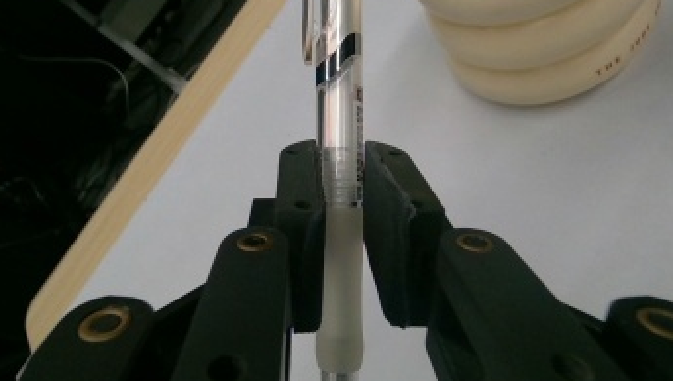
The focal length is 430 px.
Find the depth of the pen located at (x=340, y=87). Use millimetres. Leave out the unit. 90
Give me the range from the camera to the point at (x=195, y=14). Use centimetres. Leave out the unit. 177.2
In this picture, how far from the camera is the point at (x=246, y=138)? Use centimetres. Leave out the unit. 35.1
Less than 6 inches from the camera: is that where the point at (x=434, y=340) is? Yes.
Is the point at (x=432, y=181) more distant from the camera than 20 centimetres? Yes.
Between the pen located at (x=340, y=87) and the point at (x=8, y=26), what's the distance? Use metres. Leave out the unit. 1.586
